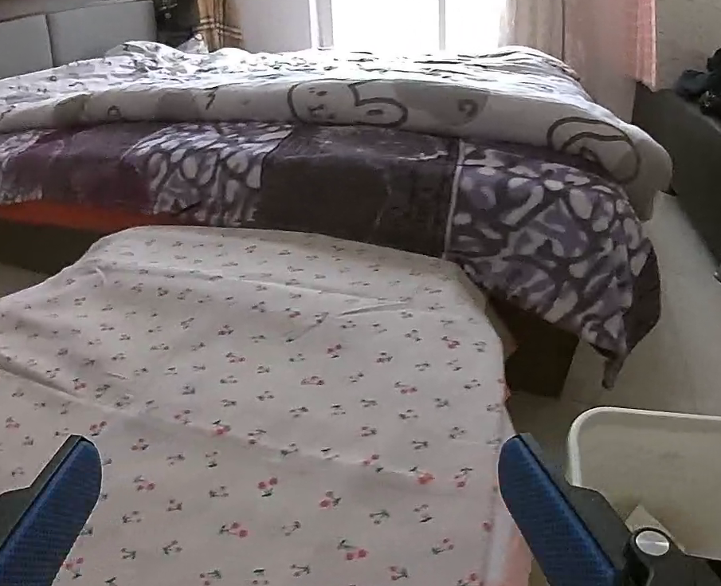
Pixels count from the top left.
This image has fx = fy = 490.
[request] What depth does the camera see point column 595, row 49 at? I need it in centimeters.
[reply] 207
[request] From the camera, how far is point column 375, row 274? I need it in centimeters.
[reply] 55
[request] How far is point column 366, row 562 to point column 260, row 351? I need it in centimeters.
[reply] 23
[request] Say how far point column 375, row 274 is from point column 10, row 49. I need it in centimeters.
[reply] 189
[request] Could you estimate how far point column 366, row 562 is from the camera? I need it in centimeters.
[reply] 27
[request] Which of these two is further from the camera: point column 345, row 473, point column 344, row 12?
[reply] point column 344, row 12
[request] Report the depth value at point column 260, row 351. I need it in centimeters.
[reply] 44
